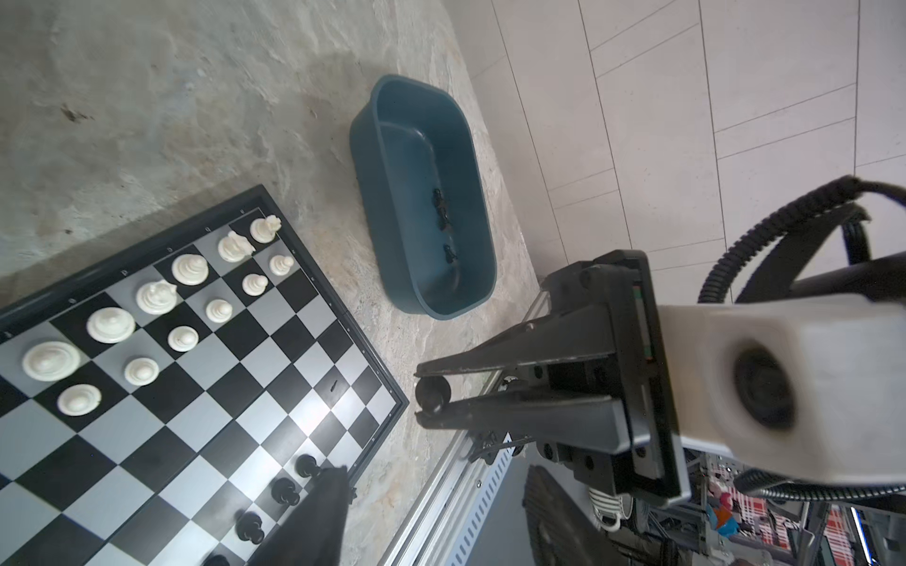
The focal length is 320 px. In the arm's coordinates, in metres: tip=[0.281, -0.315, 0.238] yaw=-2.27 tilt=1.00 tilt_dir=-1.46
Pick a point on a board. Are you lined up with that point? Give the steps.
Board: pixel (133, 482)
Going straight down, the gripper lands at: (226, 415)
Gap right in the image ≈ -0.046 m
Gap up in the image ≈ -0.032 m
Image right, in the arm's axes = (cos(yaw), sin(yaw)) = (cos(-2.27), sin(-2.27)) = (-0.644, -0.765)
Image up, in the arm's axes = (-sin(yaw), cos(yaw)) = (0.765, -0.644)
Move = gap right × image right + gap up × image up = -0.046 × (-0.644, -0.765) + (-0.032) × (0.765, -0.644) = (0.005, 0.056) m
Goal = tip + move = (0.281, -0.315) + (0.005, 0.056) = (0.286, -0.259) m
Length of the move = √(0.005² + 0.056²) = 0.056 m
Lined up (within 0.02 m)? 0.056 ≥ 0.02, so no
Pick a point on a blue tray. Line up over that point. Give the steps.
Blue tray: pixel (410, 138)
Going straight down, the gripper lands at: (226, 415)
Gap right in the image ≈ 0.180 m
Gap up in the image ≈ 0.312 m
Image right, in the arm's axes = (cos(yaw), sin(yaw)) = (cos(-2.27), sin(-2.27)) = (-0.644, -0.765)
Image up, in the arm's axes = (-sin(yaw), cos(yaw)) = (0.765, -0.644)
Move = gap right × image right + gap up × image up = 0.180 × (-0.644, -0.765) + 0.312 × (0.765, -0.644) = (0.123, -0.339) m
Goal = tip + move = (0.281, -0.315) + (0.123, -0.339) = (0.404, -0.654) m
Length of the move = √(0.123² + (-0.339)²) = 0.361 m
Already lined up (within 0.02 m)? 0.361 ≥ 0.02, so no
